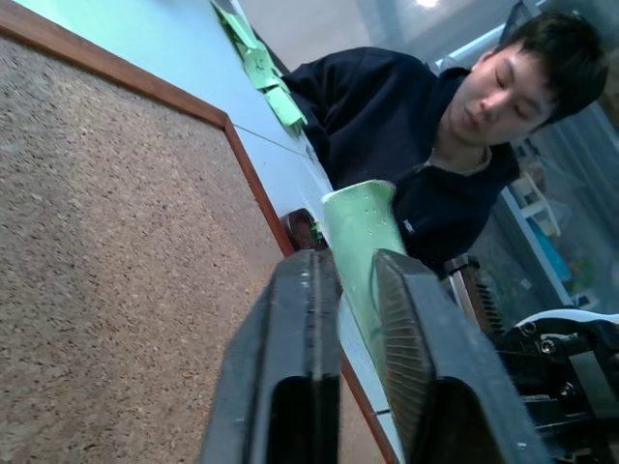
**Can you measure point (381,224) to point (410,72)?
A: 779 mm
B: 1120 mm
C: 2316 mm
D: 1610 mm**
A: 779 mm

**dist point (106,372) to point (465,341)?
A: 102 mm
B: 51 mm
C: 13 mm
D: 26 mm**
A: 102 mm

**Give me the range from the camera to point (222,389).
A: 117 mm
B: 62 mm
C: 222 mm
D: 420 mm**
B: 62 mm

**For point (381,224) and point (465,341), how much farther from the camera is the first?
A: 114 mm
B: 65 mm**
B: 65 mm

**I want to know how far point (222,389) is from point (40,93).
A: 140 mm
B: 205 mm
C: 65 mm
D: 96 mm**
A: 140 mm

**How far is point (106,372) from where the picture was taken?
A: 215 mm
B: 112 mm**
B: 112 mm

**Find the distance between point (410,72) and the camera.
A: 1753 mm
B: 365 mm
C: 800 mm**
C: 800 mm

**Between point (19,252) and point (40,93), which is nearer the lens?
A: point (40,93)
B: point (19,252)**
B: point (19,252)

